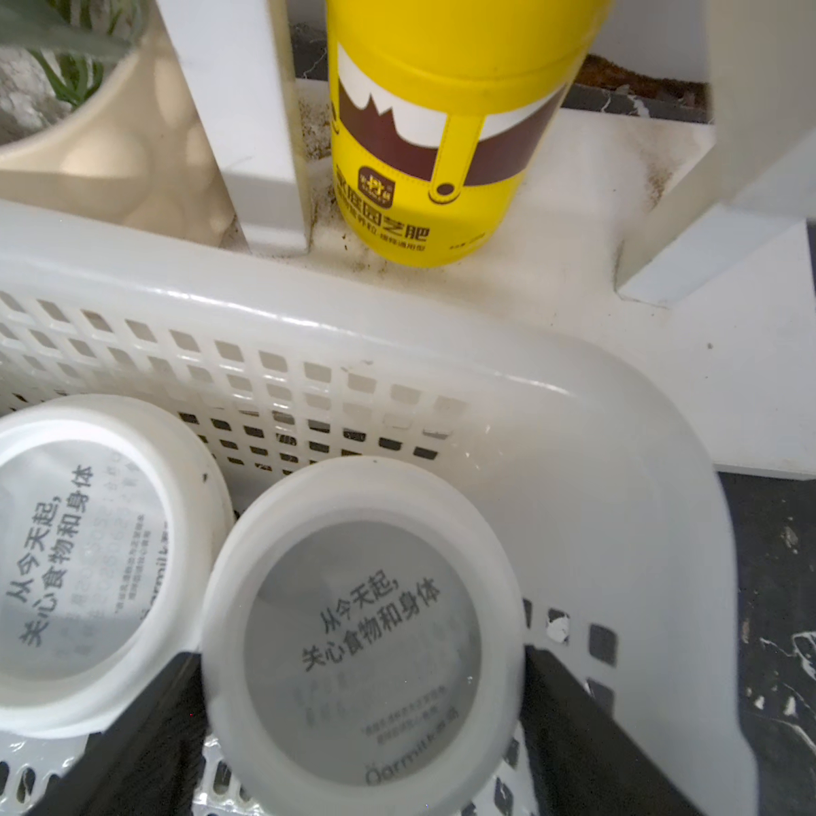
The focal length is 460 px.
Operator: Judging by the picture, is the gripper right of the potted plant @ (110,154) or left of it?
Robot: right
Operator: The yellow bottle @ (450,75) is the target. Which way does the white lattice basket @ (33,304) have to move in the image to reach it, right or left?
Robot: right
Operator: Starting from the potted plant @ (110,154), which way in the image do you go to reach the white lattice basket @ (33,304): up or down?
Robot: down
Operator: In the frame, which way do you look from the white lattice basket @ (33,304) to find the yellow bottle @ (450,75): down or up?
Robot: up
